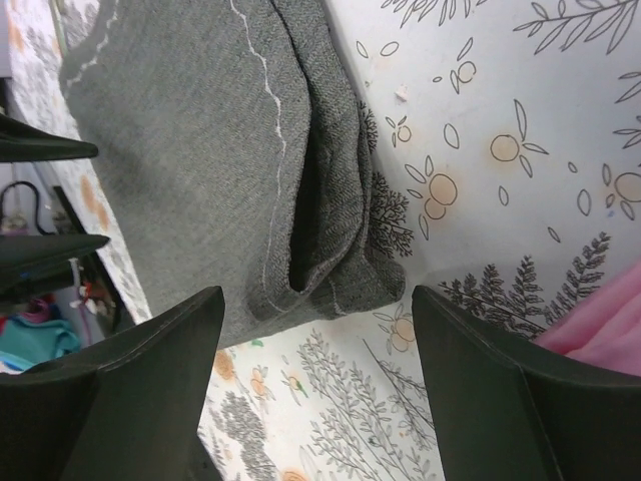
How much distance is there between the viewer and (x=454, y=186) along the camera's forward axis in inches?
5.22

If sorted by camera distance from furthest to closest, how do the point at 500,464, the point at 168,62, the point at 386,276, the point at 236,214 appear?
the point at 168,62 → the point at 236,214 → the point at 386,276 → the point at 500,464

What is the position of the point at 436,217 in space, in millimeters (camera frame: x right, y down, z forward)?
(41, -10, 140)

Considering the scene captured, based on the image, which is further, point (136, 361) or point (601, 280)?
point (601, 280)

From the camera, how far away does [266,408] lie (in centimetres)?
25.5

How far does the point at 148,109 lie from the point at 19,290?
0.913 ft

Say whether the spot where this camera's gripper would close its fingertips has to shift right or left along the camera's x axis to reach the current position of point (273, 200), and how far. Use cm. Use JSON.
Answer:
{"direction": "left", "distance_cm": 2.1}

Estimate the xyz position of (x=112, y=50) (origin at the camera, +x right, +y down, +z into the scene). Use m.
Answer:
(-0.148, -0.138, 0.277)

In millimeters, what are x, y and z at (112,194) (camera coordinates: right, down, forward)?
(-167, -40, 314)

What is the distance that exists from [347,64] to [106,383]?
0.133 metres

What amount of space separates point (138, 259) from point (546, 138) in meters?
0.294

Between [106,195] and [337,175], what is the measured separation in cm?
24.8

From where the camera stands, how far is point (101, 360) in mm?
78

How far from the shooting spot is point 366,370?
0.183 m

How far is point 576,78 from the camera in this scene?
10.2 cm

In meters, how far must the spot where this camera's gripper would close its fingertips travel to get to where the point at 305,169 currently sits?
0.053

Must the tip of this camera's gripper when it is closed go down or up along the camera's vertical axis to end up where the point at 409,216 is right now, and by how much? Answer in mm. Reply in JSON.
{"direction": "up", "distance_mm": 30}

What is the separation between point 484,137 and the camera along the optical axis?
0.122 meters

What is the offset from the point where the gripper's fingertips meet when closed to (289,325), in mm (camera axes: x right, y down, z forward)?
(-14, 22, 51)

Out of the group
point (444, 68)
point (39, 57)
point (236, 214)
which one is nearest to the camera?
point (444, 68)

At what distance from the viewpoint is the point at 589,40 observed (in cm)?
9.9

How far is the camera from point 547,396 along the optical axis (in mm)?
61

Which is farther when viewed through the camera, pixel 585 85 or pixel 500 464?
pixel 585 85

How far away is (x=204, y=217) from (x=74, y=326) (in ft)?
1.652

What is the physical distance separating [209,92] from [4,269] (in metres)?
0.151

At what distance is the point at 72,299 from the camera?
57.8 centimetres

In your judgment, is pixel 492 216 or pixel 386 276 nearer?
pixel 492 216
